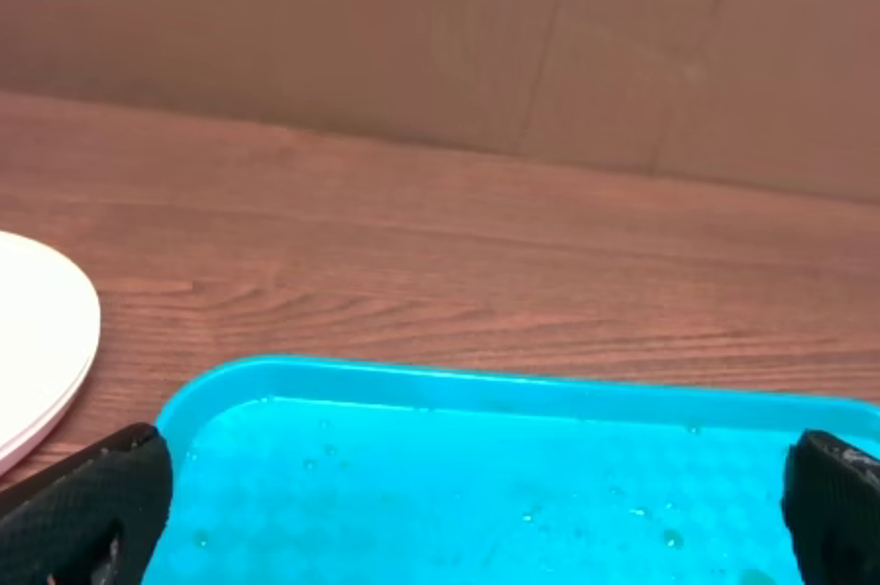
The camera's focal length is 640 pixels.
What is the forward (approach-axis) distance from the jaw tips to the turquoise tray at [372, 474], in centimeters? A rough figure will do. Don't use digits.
fourteen centimetres
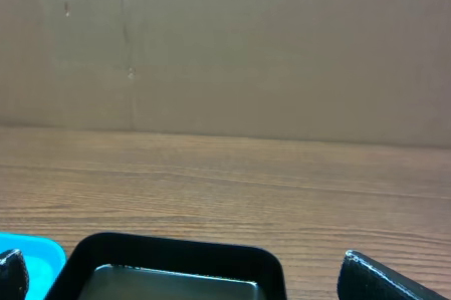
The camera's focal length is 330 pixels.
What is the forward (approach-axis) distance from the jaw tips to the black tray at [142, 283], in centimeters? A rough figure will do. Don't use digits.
sixteen centimetres
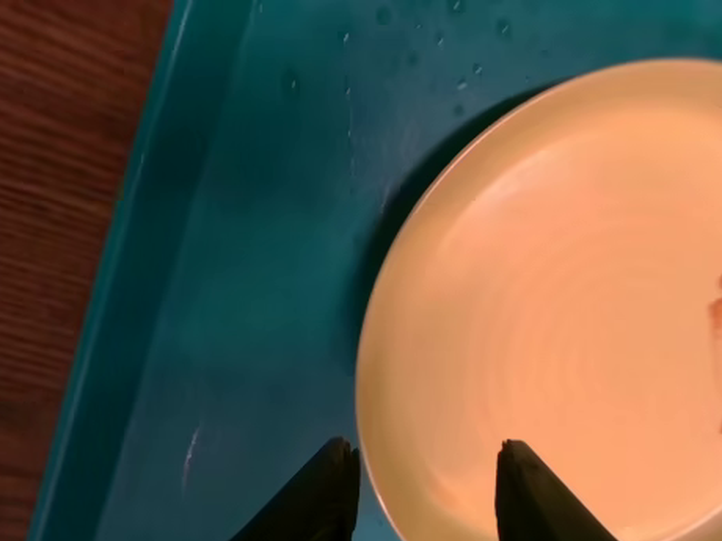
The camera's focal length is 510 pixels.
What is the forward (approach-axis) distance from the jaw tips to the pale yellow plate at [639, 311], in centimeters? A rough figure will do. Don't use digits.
eight centimetres
